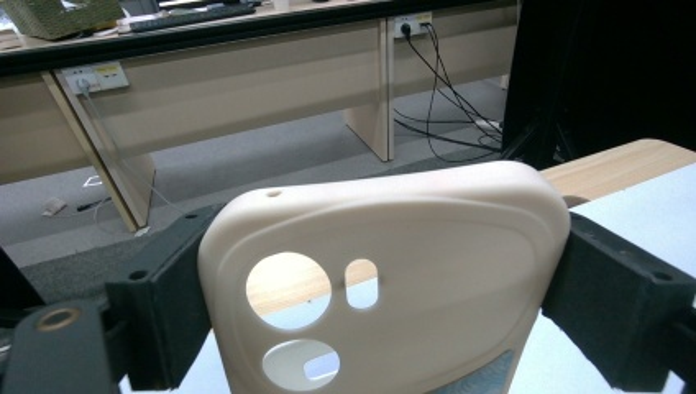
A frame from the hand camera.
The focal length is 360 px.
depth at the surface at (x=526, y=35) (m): 1.19
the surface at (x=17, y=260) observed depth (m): 1.47
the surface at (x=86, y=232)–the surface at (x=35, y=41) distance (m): 0.79
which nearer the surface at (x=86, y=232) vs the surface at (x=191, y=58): surface at (x=191, y=58)
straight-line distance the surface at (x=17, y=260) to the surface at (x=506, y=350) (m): 1.98
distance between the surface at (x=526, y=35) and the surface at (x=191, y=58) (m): 1.19
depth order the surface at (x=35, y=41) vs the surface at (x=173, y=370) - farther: surface at (x=35, y=41)
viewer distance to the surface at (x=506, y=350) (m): 0.09
